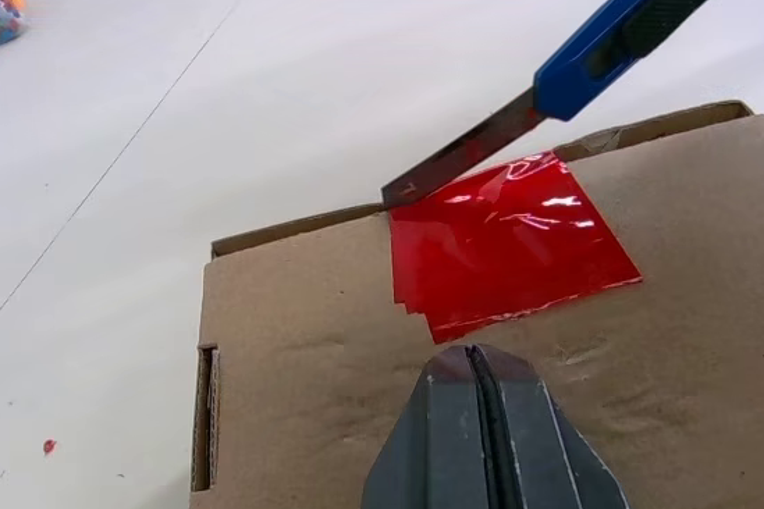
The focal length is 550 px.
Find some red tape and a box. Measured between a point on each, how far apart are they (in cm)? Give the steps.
Red tape: pixel (508, 242), depth ≈ 12.8 cm
Box: pixel (718, 378), depth ≈ 9.8 cm
Difference across the image ≈ 4.5 cm
Depth difference = 12.8 - 9.8 = 3.0 cm
Distance = sqrt(difference across the image^2 + depth difference^2) = sqrt(4.5^2 + 3.0^2) = 5.4 cm
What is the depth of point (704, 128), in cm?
14.0
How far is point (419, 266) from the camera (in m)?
0.13
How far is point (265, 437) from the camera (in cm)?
10.5
